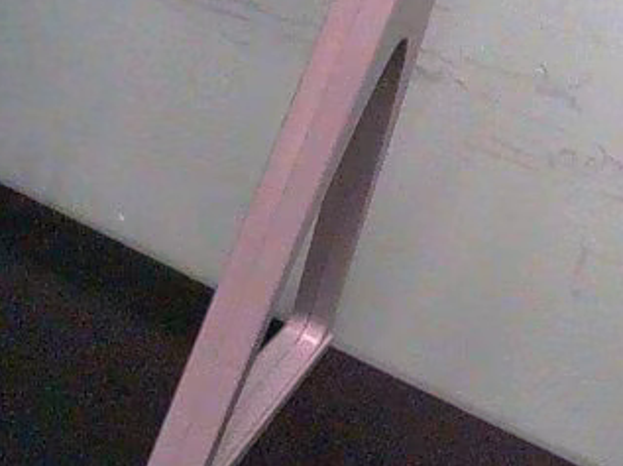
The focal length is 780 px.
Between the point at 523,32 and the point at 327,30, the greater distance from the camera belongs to the point at 523,32.
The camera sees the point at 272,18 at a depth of 41 cm.
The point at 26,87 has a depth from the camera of 47 cm.
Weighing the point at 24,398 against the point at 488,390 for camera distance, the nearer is the point at 24,398.
